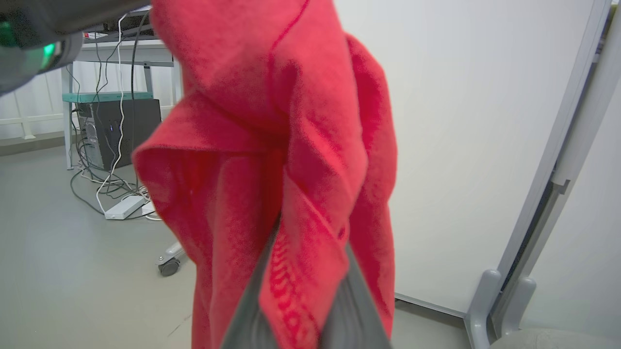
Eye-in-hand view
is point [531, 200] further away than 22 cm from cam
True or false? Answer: true
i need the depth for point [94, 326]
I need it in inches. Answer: roughly 23.7 in
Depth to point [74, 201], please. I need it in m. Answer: roughly 1.192 m
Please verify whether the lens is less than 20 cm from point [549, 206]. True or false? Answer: false
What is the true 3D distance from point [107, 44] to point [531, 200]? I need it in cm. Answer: roughly 155.2 cm
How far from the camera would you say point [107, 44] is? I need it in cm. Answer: roughly 95.8 cm
